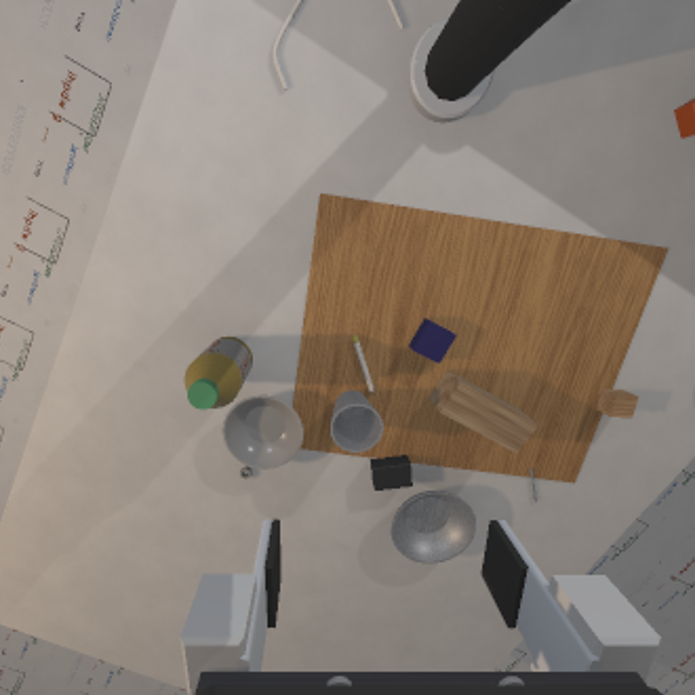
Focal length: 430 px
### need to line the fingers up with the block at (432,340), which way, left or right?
Right.

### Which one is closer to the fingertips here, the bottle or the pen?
The bottle.

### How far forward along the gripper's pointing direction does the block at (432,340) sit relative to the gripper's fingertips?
42.5 cm.

